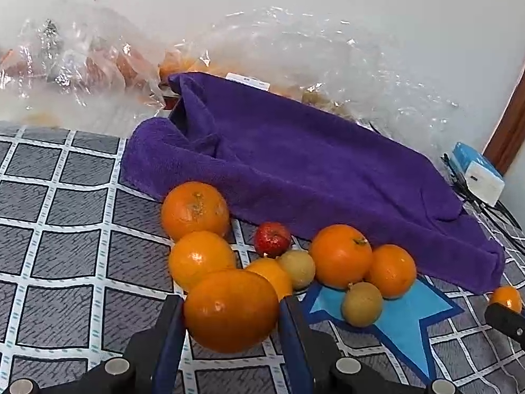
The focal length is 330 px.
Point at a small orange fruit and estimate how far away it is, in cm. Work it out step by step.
Pixel: (199, 254)
Edges: (169, 271), (227, 243)
Apparent size = √((227 − 169)² + (271 − 243)²) = 64 px
Actual size ≈ 3.3 cm
Depth = focal length × actual size ÷ apparent size = 330 × 3.3 ÷ 64 = 17.0 cm
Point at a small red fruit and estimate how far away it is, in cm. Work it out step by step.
Pixel: (273, 237)
Edges: (254, 239), (291, 239)
Apparent size = 291 − 254 = 37 px
Actual size ≈ 2.3 cm
Depth = focal length × actual size ÷ apparent size = 330 × 2.3 ÷ 37 = 20.5 cm
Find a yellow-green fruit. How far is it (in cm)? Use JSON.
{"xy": [361, 306], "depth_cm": 17.3}
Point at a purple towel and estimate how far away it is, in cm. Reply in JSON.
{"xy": [290, 163], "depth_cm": 30.5}
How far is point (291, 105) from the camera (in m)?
0.368
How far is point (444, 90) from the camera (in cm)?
51.1
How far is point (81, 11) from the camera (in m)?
0.283
